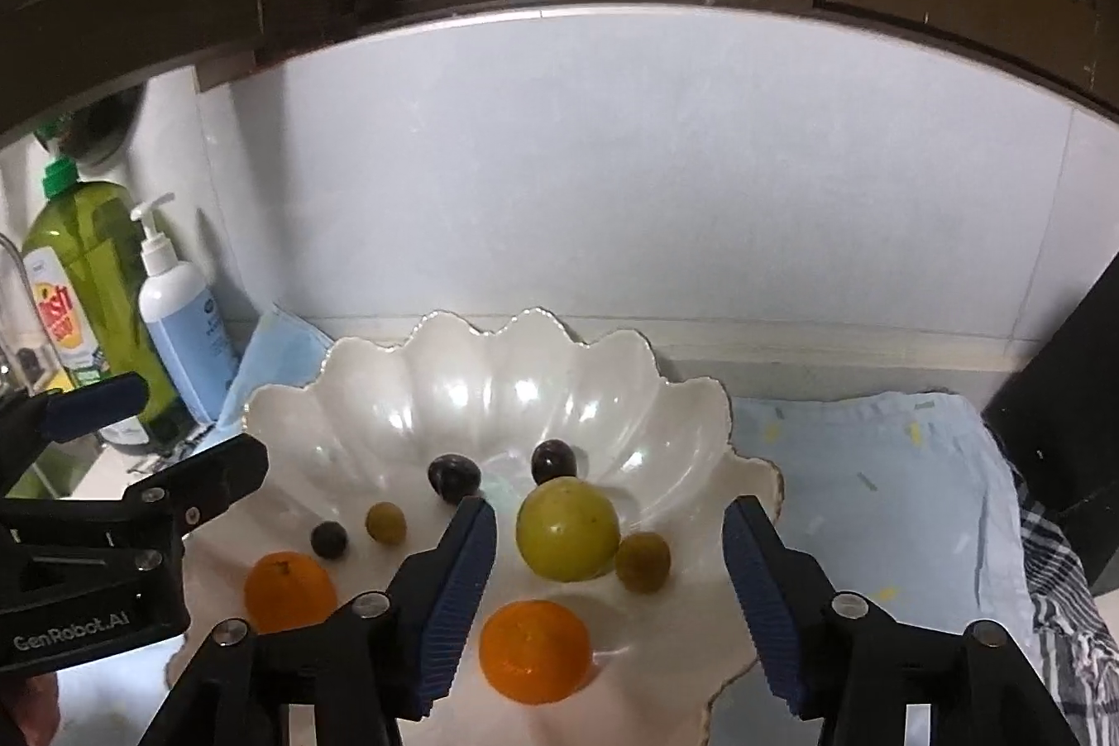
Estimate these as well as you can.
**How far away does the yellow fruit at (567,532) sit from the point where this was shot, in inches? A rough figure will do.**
8 inches

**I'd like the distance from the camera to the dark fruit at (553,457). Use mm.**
268 millimetres

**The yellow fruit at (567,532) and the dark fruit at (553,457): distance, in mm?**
61 millimetres

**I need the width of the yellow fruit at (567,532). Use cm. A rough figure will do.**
5 centimetres

